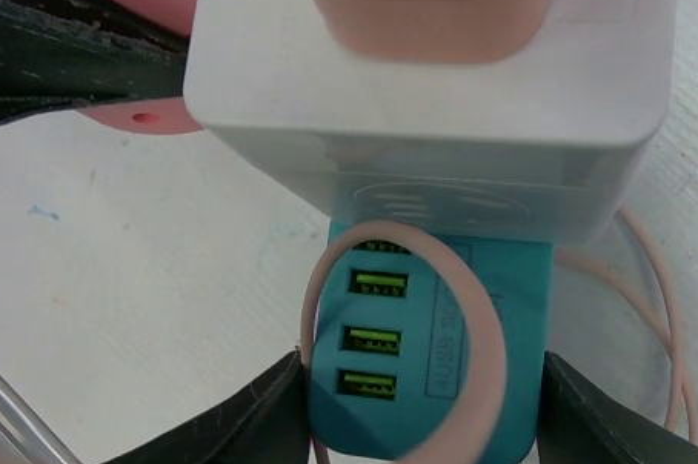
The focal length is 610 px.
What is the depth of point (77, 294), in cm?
24.9
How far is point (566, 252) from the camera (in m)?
0.19
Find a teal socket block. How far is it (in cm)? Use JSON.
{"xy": [392, 338], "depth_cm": 12.8}
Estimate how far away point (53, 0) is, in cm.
8.7
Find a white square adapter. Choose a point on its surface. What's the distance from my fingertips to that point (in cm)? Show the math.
Where the fingertips would meet: pixel (424, 366), depth ≈ 14.9 cm
White square adapter: pixel (518, 146), depth ≈ 7.1 cm
Forward = object depth - fingertip depth = 7.1 - 14.9 = -7.8 cm
Right of the fingertips ≈ 1.2 cm
Down from the fingertips ≈ -3.5 cm
Straight-line distance = sqrt(forward^2 + right^2 + down^2) = sqrt((-7.8)^2 + 1.2^2 + (-3.5)^2) = 8.6 cm
